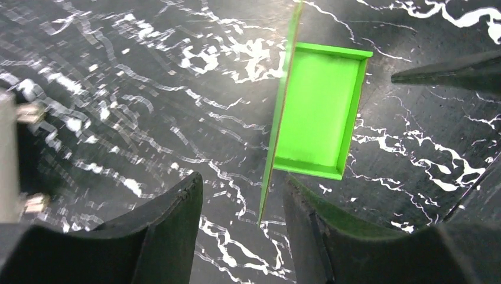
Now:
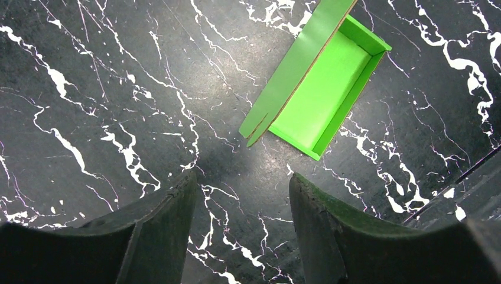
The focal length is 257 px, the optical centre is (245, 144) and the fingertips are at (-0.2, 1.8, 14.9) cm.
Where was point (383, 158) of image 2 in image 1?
[413, 147]
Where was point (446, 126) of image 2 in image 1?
[478, 89]
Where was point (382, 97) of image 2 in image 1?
[388, 93]
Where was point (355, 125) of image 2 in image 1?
[371, 128]
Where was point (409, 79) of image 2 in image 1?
[412, 63]
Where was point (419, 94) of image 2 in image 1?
[430, 72]
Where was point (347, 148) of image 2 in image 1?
[371, 152]
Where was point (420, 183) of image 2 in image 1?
[467, 156]
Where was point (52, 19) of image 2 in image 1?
[111, 149]
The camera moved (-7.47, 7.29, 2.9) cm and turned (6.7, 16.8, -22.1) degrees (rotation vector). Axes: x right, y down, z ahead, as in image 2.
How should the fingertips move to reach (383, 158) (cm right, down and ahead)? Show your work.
Same point in image 1: (413, 147)
Lens distortion: small
Corrected for the turn = (413, 147) rotated by (-6.7, -16.8, 22.1) degrees = (307, 218)
Shift in x = 307 - 383 = -76 px
Pixels from centre = 307 - 245 = 62 px
Depth = (focal length * move right - pixels from centre * move ahead) / shift = (257 * (-7.47) - 62 * 2.9) / (-76) = (-1919.79 - 179.8) / (-76) = -2099.59 / (-76) = 27.6 cm
Right of the camera ~ 15.0 cm
Down from the camera ~ 1.5 cm
Offset = (right, down, depth) - fingertips = (15.0, 1.5, 27.6) - (-0.2, 1.8, 14.9) = (15.2, -0.3, 12.7) cm
Would closing now pinch that exact spot? no
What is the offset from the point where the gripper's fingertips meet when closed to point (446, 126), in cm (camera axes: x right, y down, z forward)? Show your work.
Same point in image 1: (478, 89)
Lens distortion: small
Corrected for the turn = (478, 89) rotated by (-6.7, -16.8, 22.1) degrees = (366, 188)
Shift in x = 366 - 446 = -80 px
Pixels from centre = 366 - 245 = 121 px
Depth = (focal length * move right - pixels from centre * move ahead) / shift = (257 * (-7.47) - 121 * 2.9) / (-80) = (-1919.79 - 350.9) / (-80) = -2270.69 / (-80) = 28.4 cm
Right of the camera ~ 22.6 cm
Down from the camera ~ -2.0 cm
Offset = (right, down, depth) - fingertips = (22.6, -2.0, 28.4) - (-0.2, 1.8, 14.9) = (22.8, -3.8, 13.5) cm
Would closing now pinch that exact spot? no
